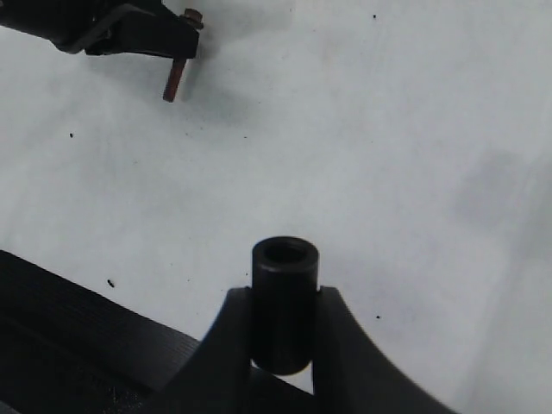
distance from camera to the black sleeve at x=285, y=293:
10.3cm
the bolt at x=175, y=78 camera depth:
33.0cm
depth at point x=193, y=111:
35.1cm
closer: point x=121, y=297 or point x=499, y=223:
Point x=499, y=223
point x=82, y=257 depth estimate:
36.7cm
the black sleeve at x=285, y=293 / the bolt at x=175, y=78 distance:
26.6cm
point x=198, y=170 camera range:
34.5cm
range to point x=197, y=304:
33.5cm
